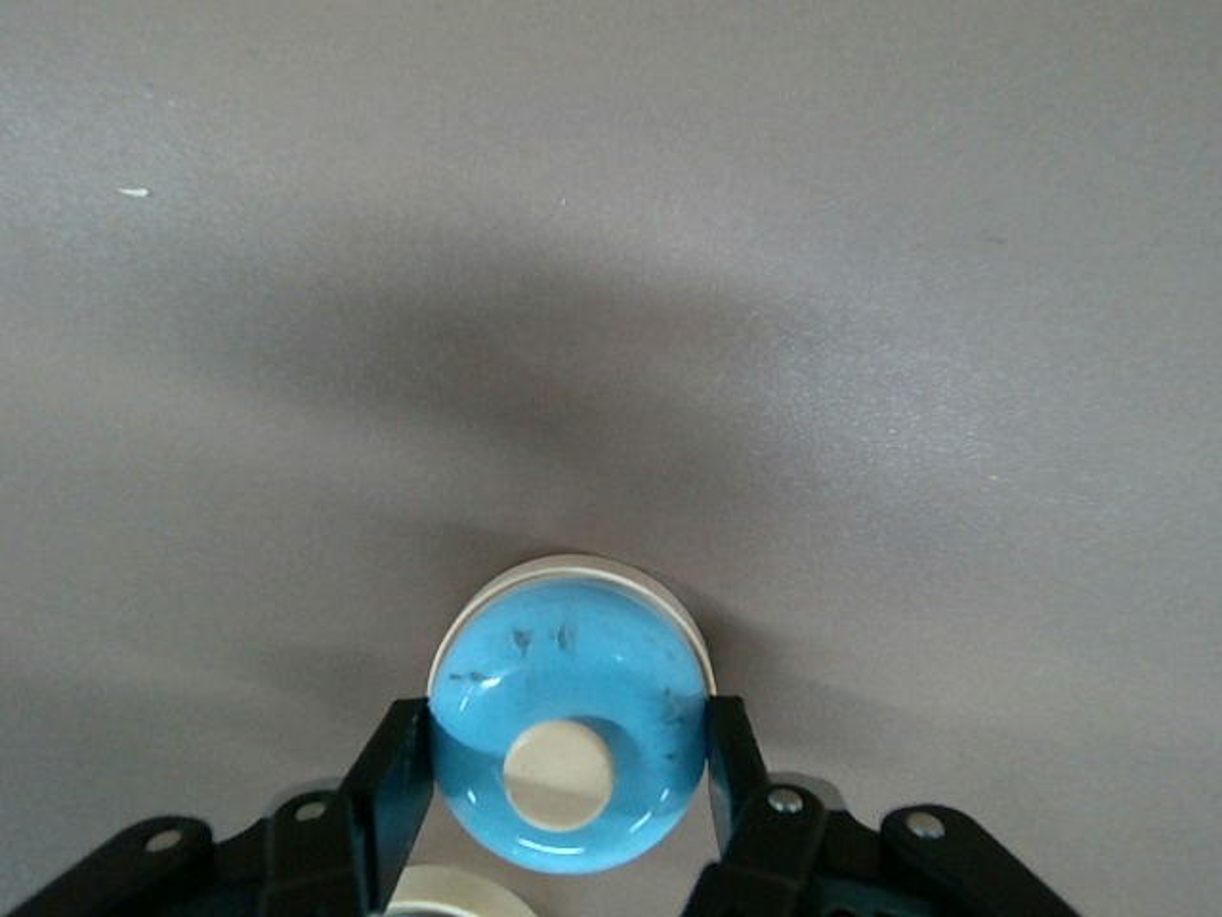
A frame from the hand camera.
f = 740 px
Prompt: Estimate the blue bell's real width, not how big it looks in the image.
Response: Somewhere near 5.1 centimetres.

